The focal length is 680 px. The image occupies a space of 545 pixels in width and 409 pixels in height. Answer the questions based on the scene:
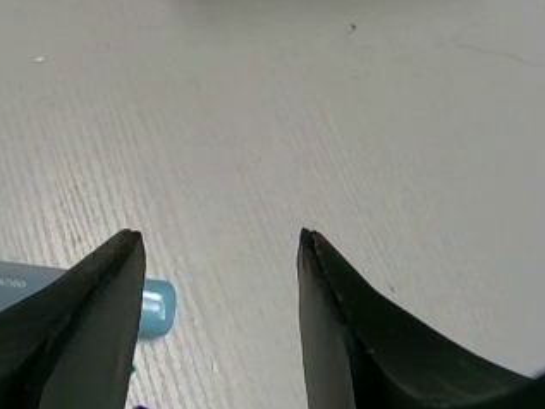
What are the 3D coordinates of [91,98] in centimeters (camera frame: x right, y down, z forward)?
(-8.7, -5.1, 32.0)

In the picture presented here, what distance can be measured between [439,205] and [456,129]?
0.051m

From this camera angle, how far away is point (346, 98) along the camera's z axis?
1.230ft

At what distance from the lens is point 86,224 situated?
0.989 feet

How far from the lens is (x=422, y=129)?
0.388m

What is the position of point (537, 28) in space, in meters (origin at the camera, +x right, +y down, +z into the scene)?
(0.177, -0.118, 0.449)

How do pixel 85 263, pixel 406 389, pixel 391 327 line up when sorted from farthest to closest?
1. pixel 85 263
2. pixel 391 327
3. pixel 406 389

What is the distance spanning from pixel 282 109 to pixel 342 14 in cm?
7.9

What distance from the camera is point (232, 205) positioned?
33.1cm

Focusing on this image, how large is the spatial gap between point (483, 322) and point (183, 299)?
0.534 ft

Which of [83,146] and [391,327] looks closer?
[391,327]

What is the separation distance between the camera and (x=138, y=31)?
1.116 feet

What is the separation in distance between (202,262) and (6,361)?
0.239 m

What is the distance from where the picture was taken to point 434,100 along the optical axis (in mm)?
397

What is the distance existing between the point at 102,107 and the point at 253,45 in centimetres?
9.2

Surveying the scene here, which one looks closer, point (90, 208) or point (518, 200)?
point (90, 208)

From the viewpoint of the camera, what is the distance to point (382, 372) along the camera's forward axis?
0.075 m

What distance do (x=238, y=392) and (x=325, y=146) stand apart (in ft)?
0.443

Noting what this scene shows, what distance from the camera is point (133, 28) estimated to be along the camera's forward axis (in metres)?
0.340

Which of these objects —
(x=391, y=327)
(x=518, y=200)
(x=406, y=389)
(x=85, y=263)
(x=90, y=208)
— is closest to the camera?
(x=406, y=389)

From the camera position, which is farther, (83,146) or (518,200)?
(518,200)

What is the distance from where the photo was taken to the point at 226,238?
324 mm

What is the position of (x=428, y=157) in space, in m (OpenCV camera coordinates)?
(0.088, -0.027, 0.383)
